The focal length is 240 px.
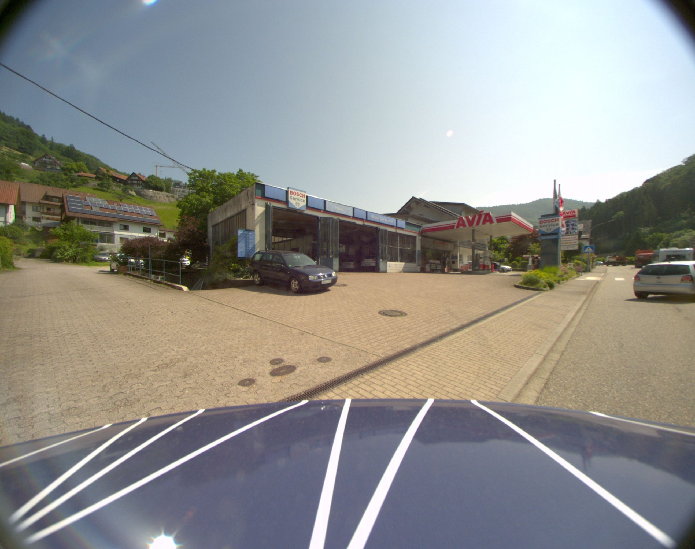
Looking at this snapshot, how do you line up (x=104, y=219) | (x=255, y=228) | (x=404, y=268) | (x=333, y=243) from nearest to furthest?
(x=255, y=228), (x=333, y=243), (x=404, y=268), (x=104, y=219)

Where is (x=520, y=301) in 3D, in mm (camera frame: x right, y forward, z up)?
(6279, 8913, -890)

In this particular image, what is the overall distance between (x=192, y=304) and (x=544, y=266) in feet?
65.9

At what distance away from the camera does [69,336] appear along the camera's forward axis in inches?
184

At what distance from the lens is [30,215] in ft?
202

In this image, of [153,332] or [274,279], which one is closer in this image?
[153,332]

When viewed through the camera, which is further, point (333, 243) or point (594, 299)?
point (333, 243)

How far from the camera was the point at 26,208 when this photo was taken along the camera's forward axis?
6159 cm

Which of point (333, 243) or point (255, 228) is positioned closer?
point (255, 228)

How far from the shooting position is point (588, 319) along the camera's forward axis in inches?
268

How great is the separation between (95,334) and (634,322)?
12.4m

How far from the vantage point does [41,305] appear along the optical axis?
6.83 meters

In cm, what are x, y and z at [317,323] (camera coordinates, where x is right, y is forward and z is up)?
(-75, 590, -113)

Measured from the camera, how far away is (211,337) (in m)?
4.86

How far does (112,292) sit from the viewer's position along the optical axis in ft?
29.9

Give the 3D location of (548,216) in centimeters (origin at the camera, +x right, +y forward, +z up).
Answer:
(1364, 1671, 414)

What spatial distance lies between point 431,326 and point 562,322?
361 cm

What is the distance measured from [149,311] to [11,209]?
230 ft

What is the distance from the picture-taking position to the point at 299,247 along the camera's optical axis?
18550 mm

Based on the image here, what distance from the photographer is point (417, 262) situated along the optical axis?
2428 cm

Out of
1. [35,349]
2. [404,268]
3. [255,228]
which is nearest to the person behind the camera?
[35,349]

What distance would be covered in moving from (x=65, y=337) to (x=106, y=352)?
146cm

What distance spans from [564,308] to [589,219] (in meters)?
85.9
